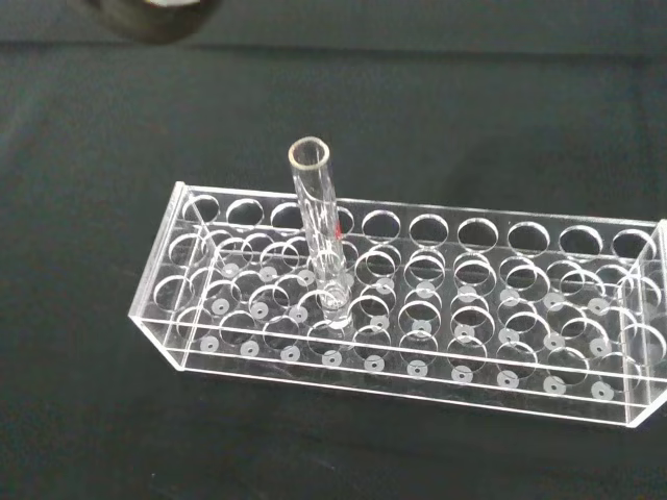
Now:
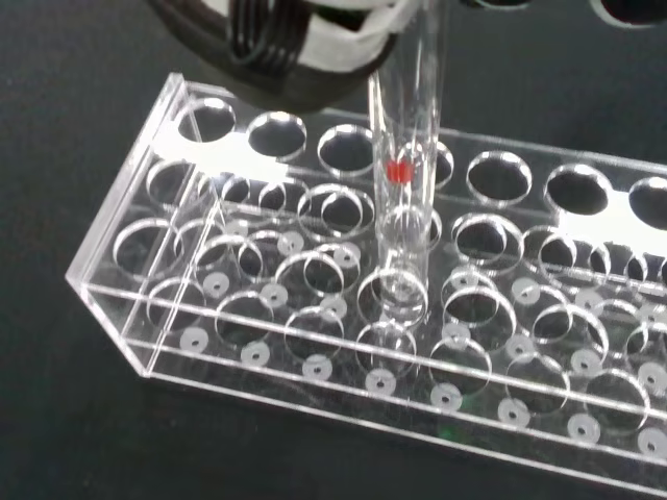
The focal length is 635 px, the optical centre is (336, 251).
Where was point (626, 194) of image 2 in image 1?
[458, 227]
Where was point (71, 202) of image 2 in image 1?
[117, 259]
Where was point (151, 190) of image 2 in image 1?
[172, 257]
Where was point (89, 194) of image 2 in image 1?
[128, 252]
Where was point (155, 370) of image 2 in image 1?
[186, 365]
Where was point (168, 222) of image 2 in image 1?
[183, 276]
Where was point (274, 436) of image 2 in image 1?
[266, 400]
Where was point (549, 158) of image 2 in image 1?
[412, 211]
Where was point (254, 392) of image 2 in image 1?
[251, 373]
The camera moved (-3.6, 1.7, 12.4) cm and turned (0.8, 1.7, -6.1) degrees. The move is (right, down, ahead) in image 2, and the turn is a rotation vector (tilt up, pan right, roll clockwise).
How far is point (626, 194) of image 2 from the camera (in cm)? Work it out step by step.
Match in image 1: (458, 227)
Lens distortion: small
Without the rotation = (458, 227) rotated by (-0.8, -1.7, 6.1) degrees = (440, 248)
Parallax in x = 440 - 626 = -186 px
Pixels from centre = 440 - 336 = 104 px
Depth = (focal length × move right - pixels from centre × move ahead) / parallax = (635 × (-3.6) - 104 × 12.4) / (-186) = (-2286 - 1289.6) / (-186) = -3575.6 / (-186) = 19.2 cm
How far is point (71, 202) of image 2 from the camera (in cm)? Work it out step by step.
Match in image 1: (117, 259)
Lens distortion: small
Without the rotation = (117, 259) rotated by (-0.8, -1.7, 6.1) degrees = (96, 243)
Parallax in y = 243 - 202 = 41 px
Pixels from centre = 243 - 251 = -8 px
Depth = (focal length × move down - pixels from centre × move ahead) / parallax = (635 × 1.7 - (-8) × 12.4) / 41 = (1079.5 - (-99.2)) / 41 = 1178.7 / 41 = 28.7 cm
